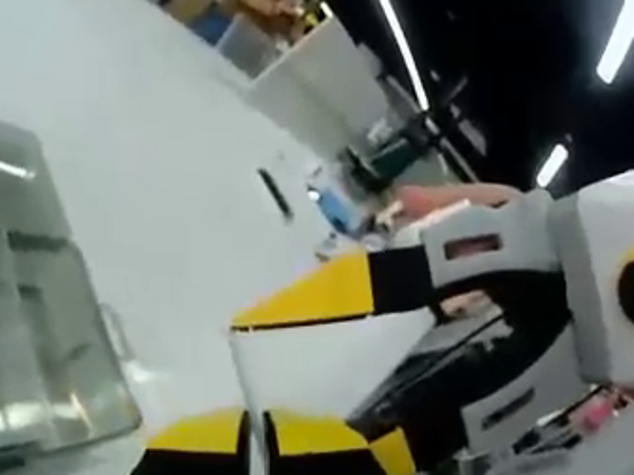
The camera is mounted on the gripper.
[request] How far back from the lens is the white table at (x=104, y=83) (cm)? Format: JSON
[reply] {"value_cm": 44.6}
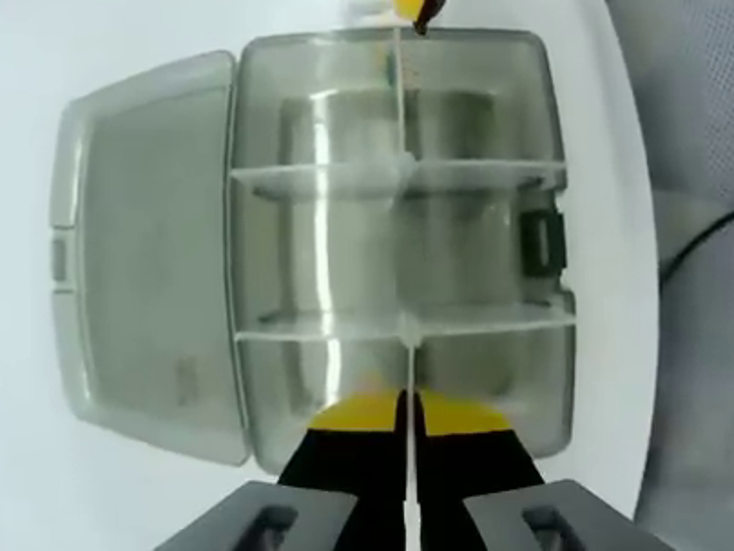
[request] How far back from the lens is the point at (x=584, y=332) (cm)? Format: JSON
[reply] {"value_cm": 16.8}
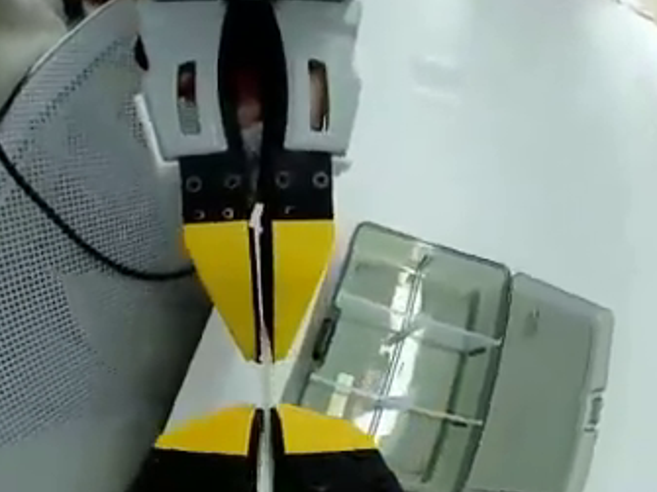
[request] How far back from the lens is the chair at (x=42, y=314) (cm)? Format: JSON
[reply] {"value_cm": 20.4}
